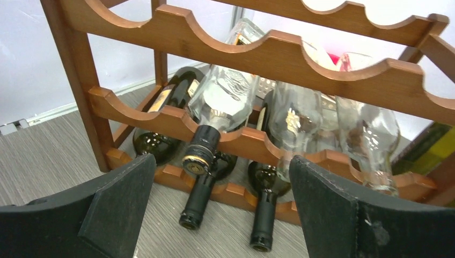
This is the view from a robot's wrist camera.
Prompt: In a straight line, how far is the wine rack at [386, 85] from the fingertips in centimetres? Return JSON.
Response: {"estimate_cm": 14.8}

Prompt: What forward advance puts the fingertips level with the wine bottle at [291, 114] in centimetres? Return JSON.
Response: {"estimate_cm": 11.0}

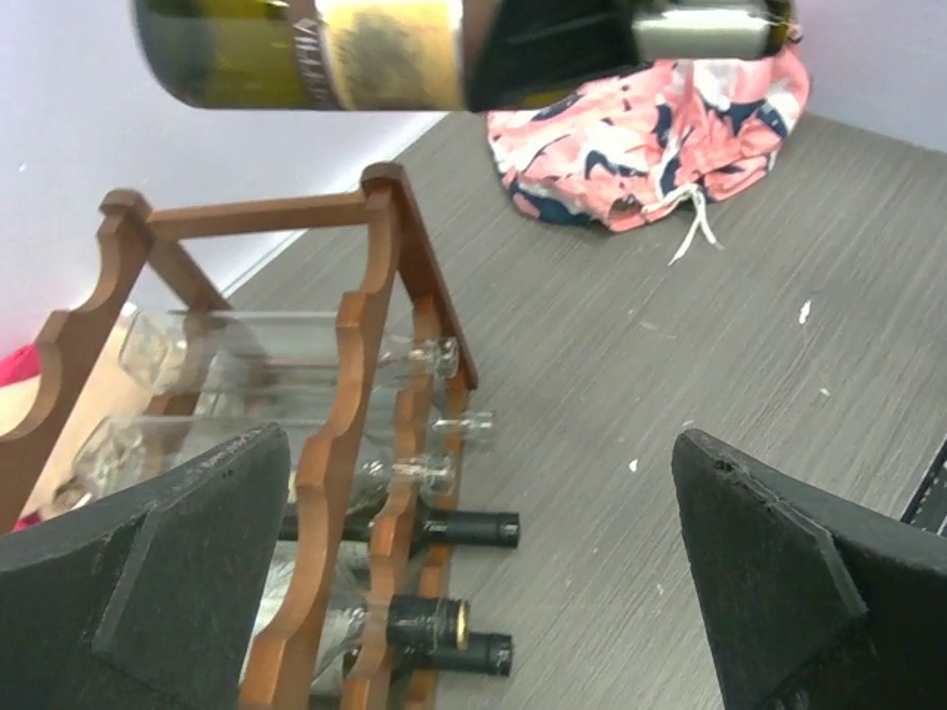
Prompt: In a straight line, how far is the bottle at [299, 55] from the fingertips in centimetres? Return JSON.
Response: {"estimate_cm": 21.1}

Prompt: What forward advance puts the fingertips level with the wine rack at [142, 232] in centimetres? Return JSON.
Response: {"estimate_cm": 29.5}

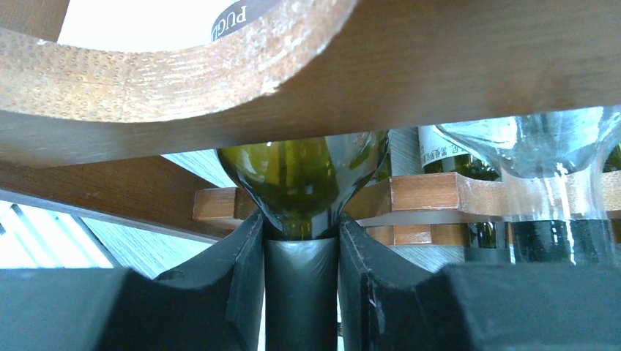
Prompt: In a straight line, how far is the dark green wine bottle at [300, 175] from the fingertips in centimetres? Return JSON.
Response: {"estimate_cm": 5.8}

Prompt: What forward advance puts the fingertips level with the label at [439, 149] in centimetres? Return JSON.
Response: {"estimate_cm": 7.4}

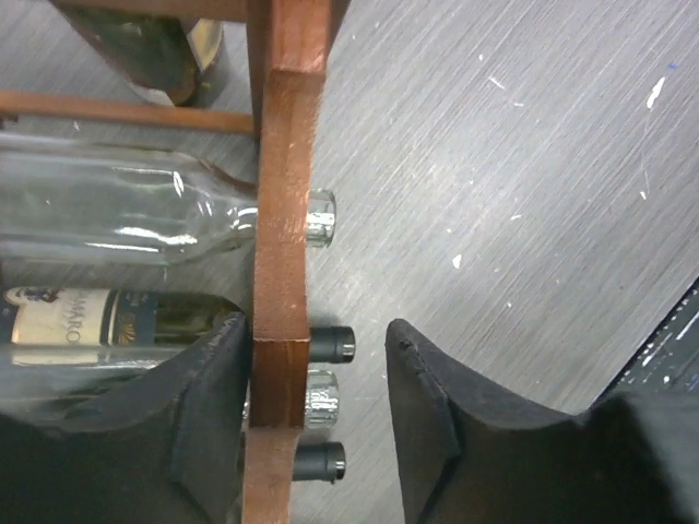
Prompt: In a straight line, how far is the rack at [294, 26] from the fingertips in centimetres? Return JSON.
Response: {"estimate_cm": 8.4}

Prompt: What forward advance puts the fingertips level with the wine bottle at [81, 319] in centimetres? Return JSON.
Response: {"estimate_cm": 7.8}

